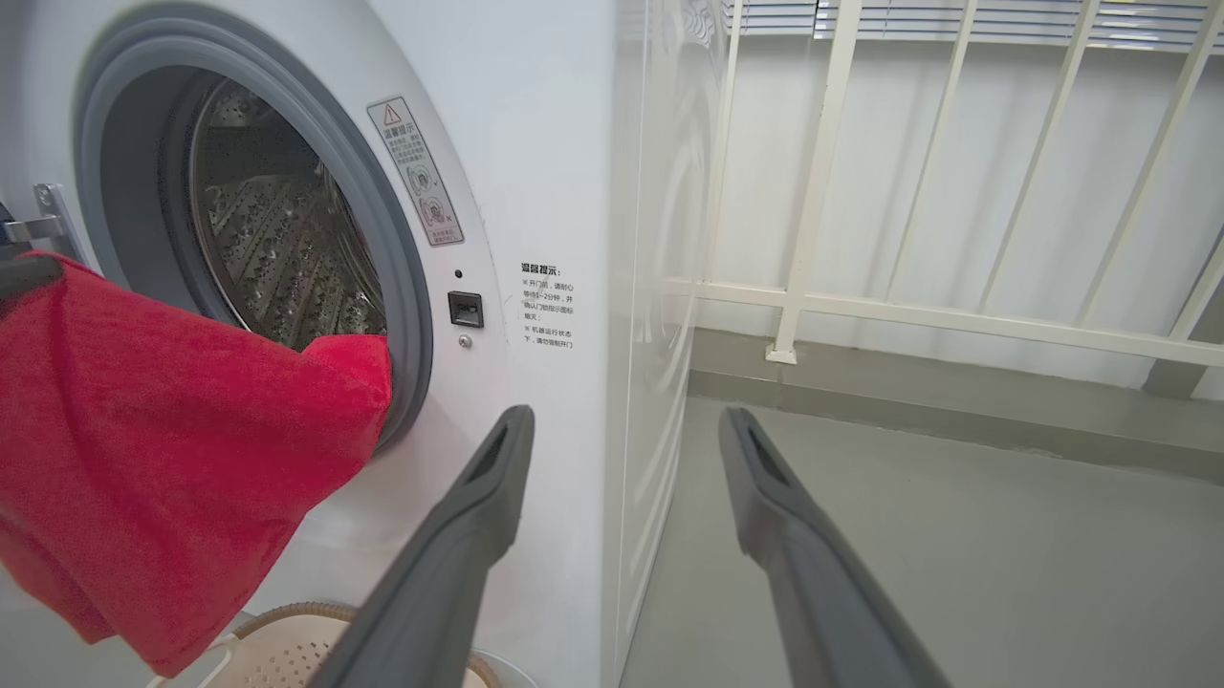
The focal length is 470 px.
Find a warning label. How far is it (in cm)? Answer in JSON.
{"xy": [393, 120], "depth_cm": 25.5}
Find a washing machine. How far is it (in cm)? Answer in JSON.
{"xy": [405, 170], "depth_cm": 26.5}
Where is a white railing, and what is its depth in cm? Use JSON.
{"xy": [861, 309], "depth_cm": 101.7}
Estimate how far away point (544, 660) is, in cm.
38.5
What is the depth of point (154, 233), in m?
0.398
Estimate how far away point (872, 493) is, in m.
0.787
